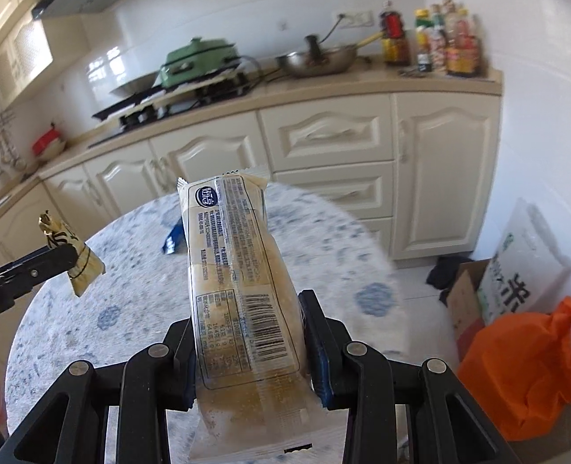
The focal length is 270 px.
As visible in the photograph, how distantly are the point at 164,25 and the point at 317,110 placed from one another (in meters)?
1.025

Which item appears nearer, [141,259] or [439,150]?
[141,259]

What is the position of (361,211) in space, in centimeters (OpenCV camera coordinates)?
(27.2, -7.3, 95.6)

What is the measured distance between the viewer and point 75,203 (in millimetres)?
1088

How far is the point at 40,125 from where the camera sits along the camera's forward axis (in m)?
1.292

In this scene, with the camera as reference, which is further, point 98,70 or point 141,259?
point 98,70

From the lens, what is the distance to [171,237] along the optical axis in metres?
0.373

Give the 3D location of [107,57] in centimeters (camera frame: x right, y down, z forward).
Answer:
(-99.8, -102.5, 109.4)

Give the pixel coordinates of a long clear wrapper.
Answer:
(242,290)

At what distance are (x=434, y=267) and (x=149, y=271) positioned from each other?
1.137m

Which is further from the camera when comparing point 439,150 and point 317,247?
point 439,150

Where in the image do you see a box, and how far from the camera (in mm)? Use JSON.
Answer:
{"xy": [464, 304], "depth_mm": 787}

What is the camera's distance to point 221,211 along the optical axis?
115 millimetres

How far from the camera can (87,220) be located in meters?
1.154

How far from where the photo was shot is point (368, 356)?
74 mm

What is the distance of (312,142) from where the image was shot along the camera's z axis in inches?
31.96

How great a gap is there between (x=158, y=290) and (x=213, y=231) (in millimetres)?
250

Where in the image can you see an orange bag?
(522,371)

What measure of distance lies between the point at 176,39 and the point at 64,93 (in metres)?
0.950

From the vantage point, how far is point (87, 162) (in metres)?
0.928
